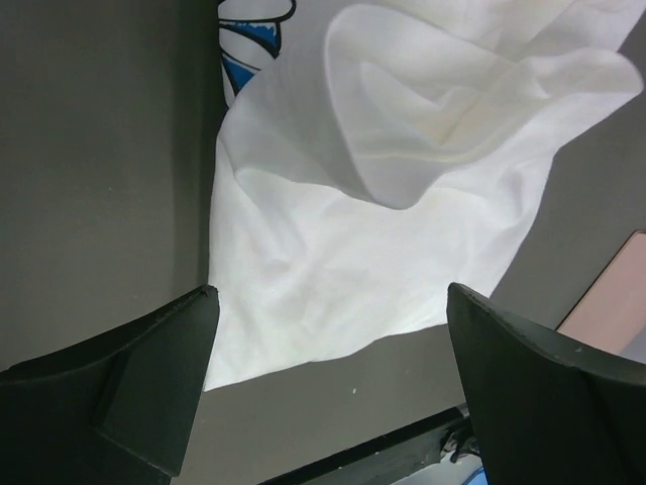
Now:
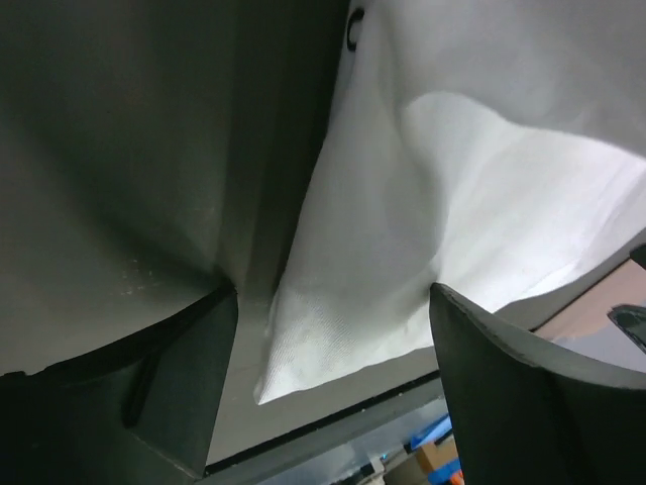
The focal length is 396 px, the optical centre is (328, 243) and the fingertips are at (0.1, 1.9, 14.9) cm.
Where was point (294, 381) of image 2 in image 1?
[228, 370]
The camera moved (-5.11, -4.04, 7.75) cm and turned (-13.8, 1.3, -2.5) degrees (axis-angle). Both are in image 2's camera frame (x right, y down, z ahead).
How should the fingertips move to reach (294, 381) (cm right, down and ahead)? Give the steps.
In image 1: (228, 370)
Lens distortion: small
Without the rotation = (228, 370) rotated by (13.8, -1.3, 2.5) degrees = (220, 267)
Parallax in y = 267 − 381 = -114 px
Pixels from centre = 267 − 243 = 24 px
Depth = (focal length × move down − pixels from centre × move ahead) / parallax = (396 × (-4.04) − 24 × 7.75) / (-114) = (-1599.84 − 186) / (-114) = -1785.84 / (-114) = 15.7 cm
Right of the camera = (x − centre x) × depth / focal length = (294 − 328) × 15.7 / 396 = -1.3 cm
Down from the camera = (y − centre y) × depth / focal length = (381 − 243) × 15.7 / 396 = 5.5 cm
From the fingertips = (right, down, depth) − fingertips = (-1.3, 5.5, 15.7) − (0.1, 1.9, 14.9) = (-1.4, 3.6, 0.8) cm
Between the fingers? no
